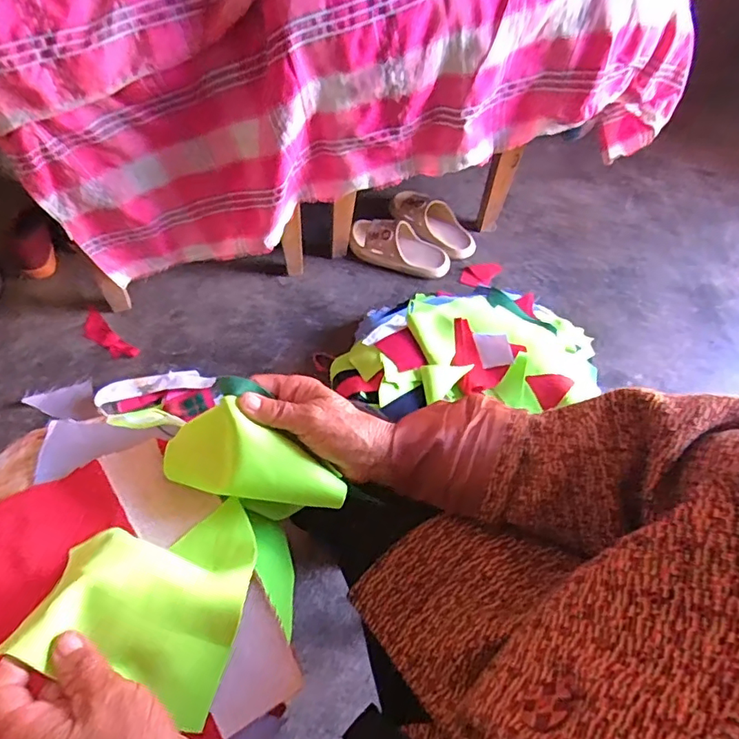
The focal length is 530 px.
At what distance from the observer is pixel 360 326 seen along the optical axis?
3.194 feet

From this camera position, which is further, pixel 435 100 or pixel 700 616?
pixel 435 100

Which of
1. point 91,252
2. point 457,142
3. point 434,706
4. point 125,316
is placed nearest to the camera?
point 434,706

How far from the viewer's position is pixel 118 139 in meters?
0.729

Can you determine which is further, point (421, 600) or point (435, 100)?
point (435, 100)

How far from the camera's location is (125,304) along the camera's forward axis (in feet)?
3.284

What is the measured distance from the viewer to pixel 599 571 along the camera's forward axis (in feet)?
0.926

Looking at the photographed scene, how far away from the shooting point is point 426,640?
0.391m

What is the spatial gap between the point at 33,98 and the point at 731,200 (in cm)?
149.6

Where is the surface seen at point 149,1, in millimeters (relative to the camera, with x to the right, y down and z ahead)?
(-262, -437, 617)

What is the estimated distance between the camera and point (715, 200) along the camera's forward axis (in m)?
1.333

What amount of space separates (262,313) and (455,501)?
723 mm

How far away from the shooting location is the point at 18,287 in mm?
1031

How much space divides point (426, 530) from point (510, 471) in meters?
0.082

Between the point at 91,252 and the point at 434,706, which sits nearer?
the point at 434,706

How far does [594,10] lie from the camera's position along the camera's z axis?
68.5 centimetres

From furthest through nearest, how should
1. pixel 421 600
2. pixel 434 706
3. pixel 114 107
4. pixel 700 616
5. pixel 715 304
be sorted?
pixel 715 304
pixel 114 107
pixel 421 600
pixel 434 706
pixel 700 616

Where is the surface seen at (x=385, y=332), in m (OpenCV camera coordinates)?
(0.027, -0.065, 0.922)

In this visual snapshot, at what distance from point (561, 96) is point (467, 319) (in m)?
0.363

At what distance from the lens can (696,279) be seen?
116.7cm

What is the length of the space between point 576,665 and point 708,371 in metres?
0.978

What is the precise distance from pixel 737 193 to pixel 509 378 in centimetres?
100.6

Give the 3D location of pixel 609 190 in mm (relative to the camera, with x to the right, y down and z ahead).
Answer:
(576, -431, 1276)
